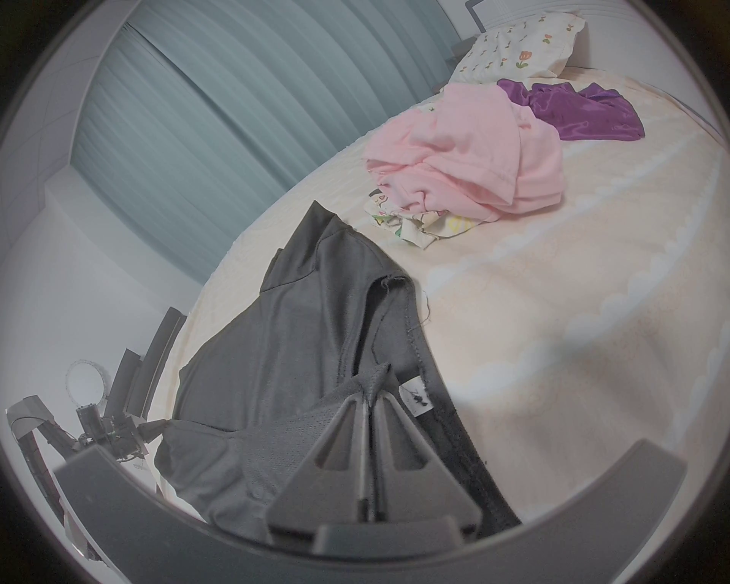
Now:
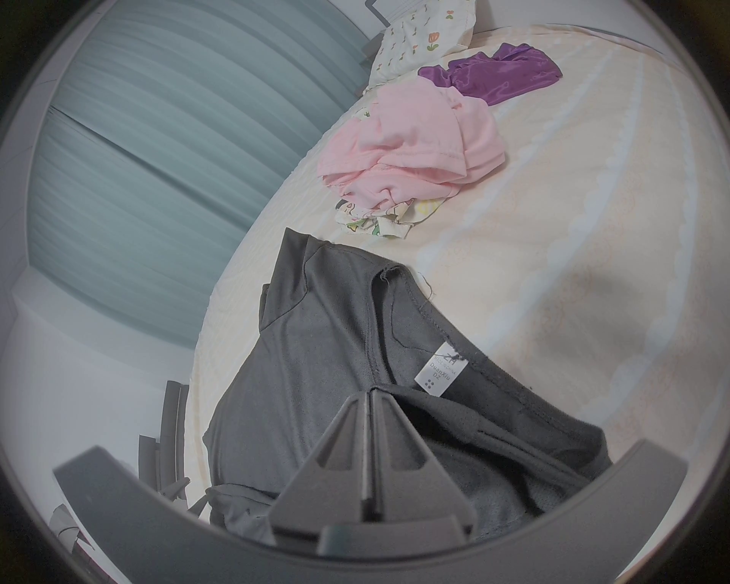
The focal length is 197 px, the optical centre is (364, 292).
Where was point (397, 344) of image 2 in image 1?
[372, 357]
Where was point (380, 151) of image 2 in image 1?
[428, 150]
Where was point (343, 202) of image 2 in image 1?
[377, 192]
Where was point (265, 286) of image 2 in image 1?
[278, 251]
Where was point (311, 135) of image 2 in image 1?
[377, 116]
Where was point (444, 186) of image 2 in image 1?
[484, 207]
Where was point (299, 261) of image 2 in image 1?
[316, 237]
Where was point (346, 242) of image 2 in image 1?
[367, 233]
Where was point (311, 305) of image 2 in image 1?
[312, 284]
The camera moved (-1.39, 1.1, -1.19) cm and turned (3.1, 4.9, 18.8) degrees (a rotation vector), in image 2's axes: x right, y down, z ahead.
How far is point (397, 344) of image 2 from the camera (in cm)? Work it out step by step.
Match in image 1: (372, 357)
Lens distortion: small
Without the rotation = (372, 357) rotated by (-3.1, -4.9, -18.8) degrees = (378, 365)
Parallax in y = 365 - 344 = 21 px
Pixels from centre = 365 - 292 = 73 px
Depth = (focal length · move down - pixels from centre · move ahead) / parallax = (197 · 1.1 - 73 · (-1.19)) / 21 = (216.7 - (-86.87)) / 21 = 303.57 / 21 = 14.5 cm
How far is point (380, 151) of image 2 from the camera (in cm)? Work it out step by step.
Match in image 1: (428, 150)
Lens distortion: too large to triangulate
Estimated depth ≈ 16.6 cm
